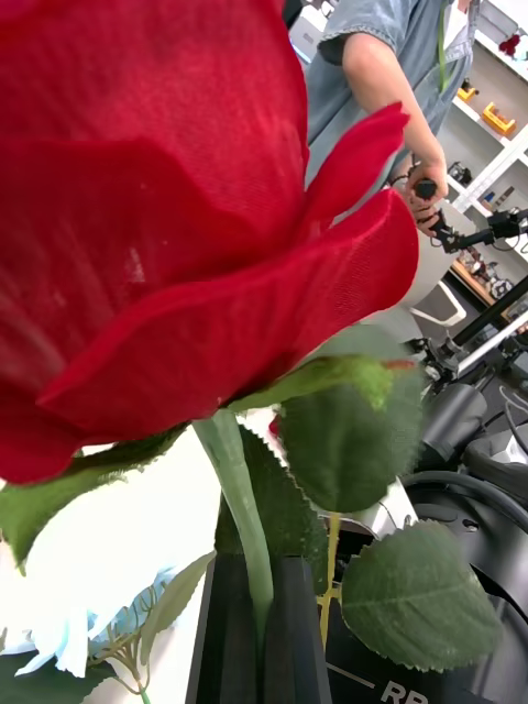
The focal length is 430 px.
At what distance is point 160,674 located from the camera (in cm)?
39.7

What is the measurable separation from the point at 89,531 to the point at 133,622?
0.098m

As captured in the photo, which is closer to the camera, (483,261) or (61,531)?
(61,531)

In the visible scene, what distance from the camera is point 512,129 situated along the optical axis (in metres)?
4.539

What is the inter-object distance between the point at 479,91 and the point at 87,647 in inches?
230.85

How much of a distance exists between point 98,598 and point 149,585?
0.051m

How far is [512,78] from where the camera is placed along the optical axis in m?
4.480

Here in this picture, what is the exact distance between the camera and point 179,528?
19.71 inches

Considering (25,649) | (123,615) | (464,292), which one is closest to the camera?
(25,649)

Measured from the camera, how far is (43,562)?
403mm

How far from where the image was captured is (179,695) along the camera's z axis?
1.294 ft

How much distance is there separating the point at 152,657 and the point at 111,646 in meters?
0.043

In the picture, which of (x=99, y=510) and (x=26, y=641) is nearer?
(x=26, y=641)

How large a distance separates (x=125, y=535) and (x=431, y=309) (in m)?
2.067

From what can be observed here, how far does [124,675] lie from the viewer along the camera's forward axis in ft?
1.253

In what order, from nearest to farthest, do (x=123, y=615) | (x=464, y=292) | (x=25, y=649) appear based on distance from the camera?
(x=25, y=649)
(x=123, y=615)
(x=464, y=292)

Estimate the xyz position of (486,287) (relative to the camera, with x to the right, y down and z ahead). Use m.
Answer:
(1.367, -0.394, 2.608)

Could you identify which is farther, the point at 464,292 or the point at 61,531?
the point at 464,292

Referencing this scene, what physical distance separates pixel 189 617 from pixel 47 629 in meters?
0.136

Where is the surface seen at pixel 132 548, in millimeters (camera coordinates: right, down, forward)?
(-138, 209, 457)

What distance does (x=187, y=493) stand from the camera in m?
0.536

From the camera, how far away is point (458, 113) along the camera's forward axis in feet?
15.617

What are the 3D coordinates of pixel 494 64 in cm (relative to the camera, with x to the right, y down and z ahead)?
(247.4, -306.9, 453.7)
